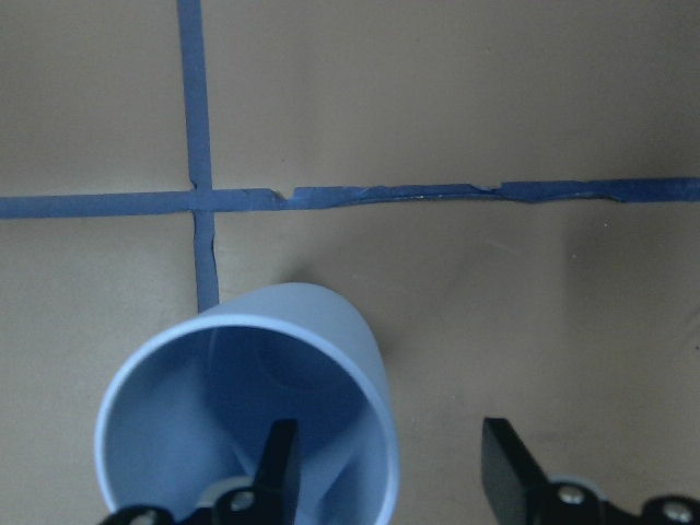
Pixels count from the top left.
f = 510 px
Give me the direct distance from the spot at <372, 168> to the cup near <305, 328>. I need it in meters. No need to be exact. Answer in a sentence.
I'd say 0.10 meters.

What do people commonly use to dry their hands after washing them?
A towel

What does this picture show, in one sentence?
It shows a gripper's dark fingers by a light blue cup on a plain surface marked with crossing strips of blue tape.

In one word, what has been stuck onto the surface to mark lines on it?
Tape

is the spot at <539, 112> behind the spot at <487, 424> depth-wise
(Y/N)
Y

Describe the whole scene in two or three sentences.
A light blue cup is tilted or lying with its open mouth toward the camera on a plain greyish-brown surface. Strips of blue tape cross on the surface behind it, and the horizontal strip has ragged edges. Two dark gripper fingers with screws reach in from the bottom of the view.

